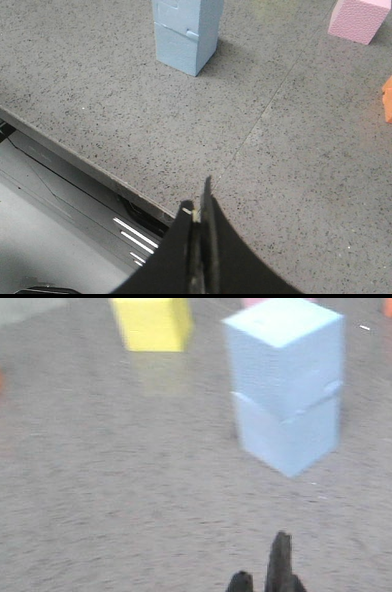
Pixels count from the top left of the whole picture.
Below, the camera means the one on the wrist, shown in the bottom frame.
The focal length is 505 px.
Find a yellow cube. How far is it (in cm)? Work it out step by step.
Position in the image: (152, 313)
Edge pixels: (114, 314), (191, 314)
Apparent span = 191 - 114 = 77 px
Real span ≈ 8.8 cm
Distance = focal length * real span / apparent span = 505 * 8.8 / 77 = 57.7 cm
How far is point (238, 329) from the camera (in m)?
0.352
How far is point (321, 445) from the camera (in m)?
0.419
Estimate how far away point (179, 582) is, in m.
0.348
